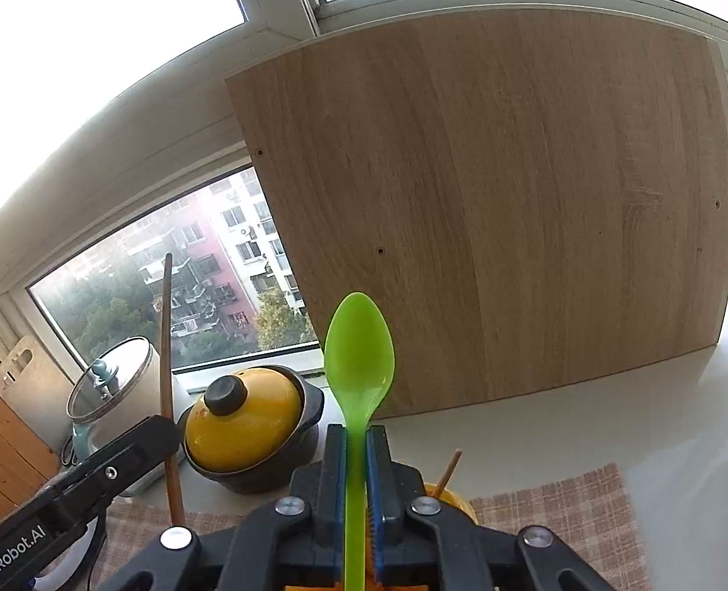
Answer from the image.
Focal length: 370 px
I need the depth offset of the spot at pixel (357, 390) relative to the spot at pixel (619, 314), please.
approximately -21.9 cm
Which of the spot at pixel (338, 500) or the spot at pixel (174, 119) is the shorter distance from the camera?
the spot at pixel (338, 500)
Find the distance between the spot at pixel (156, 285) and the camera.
approximately 51.6 cm
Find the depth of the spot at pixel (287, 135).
approximately 30.0 cm
